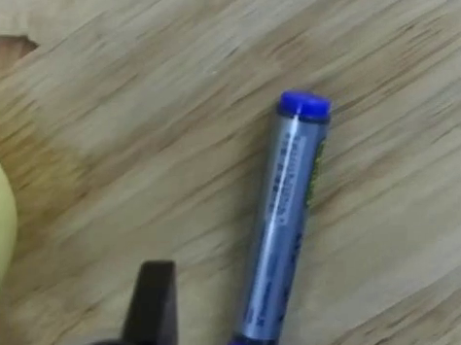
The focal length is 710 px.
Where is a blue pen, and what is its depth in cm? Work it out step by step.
Location: (301, 127)
Endpoints: (252, 243), (298, 254)
Size in the image = sqrt((298 - 252)^2 + (254 - 243)^2) = 47 px
True size: about 1.7 cm
Depth = focal length * true size / size in the image = 710 * 1.7 / 47 = 25.7 cm
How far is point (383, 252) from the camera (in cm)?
27.3
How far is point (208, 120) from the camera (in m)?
0.249
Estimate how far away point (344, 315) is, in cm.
28.1
